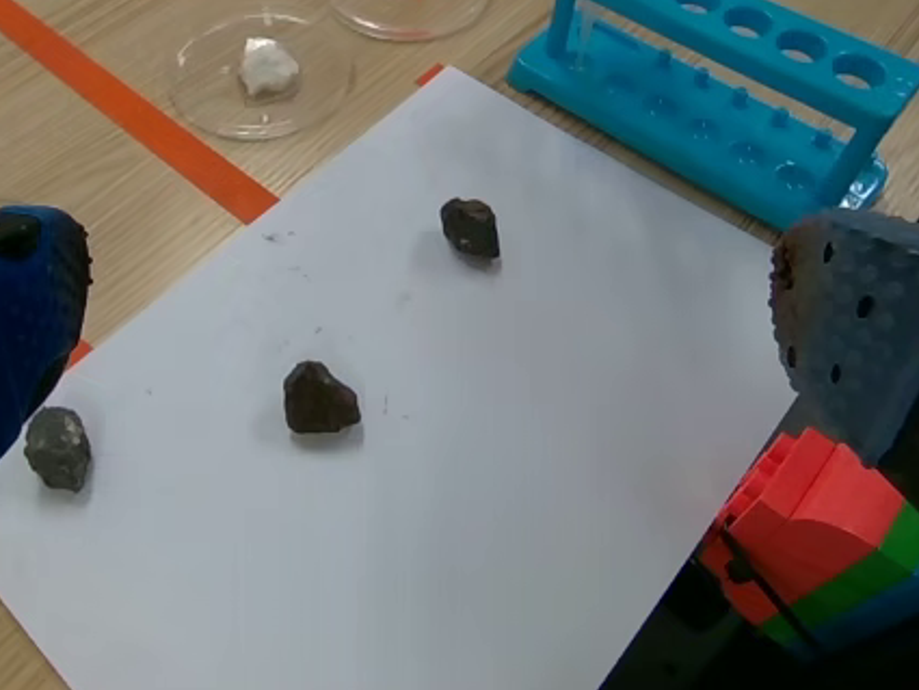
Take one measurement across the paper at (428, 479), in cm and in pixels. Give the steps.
Physical size: about 21.3 cm
Endpoints: (229, 238), (598, 685)
Size in the image = sqrt((598 - 229)^2 + (685 - 238)^2) = 580 px
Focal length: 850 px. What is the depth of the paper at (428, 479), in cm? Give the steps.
Distance from the camera = focal length * physical size / size in the image = 850 * 21.3 / 580 = 31.2 cm
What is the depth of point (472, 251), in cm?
34.6
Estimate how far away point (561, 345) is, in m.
0.33
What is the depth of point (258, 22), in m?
0.45
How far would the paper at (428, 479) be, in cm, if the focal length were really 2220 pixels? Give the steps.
Distance from the camera = focal length * physical size / size in the image = 2220 * 21.3 / 580 = 81.5 cm
